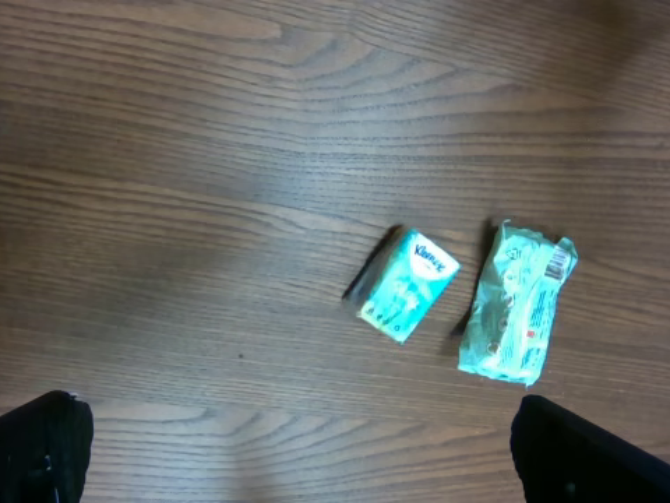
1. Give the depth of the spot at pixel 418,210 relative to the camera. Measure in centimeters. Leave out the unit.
35.4
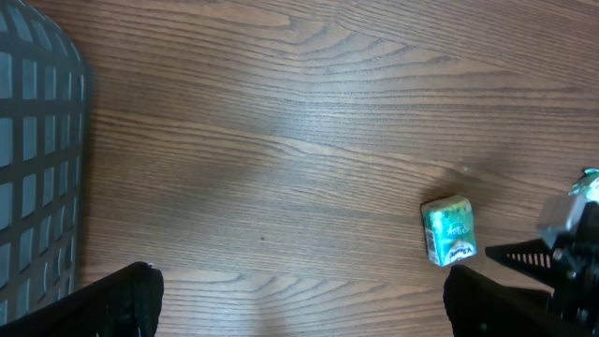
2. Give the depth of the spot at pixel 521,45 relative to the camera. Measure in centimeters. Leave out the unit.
35.2
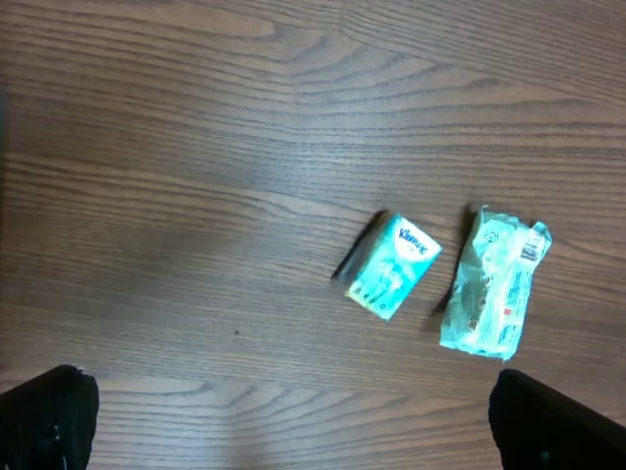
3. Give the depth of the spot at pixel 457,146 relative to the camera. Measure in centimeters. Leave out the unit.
35.5
